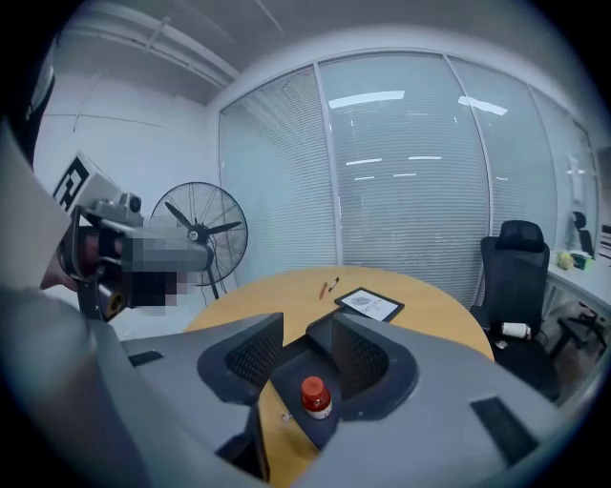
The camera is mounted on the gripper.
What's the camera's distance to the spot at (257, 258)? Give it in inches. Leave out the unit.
49.0

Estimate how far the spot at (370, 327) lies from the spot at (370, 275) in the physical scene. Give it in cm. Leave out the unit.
70.6

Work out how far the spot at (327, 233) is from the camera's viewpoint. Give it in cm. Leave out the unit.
98.2

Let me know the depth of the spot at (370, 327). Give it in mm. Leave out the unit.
78

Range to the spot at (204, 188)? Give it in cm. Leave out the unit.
87.8

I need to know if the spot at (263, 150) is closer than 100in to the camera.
yes

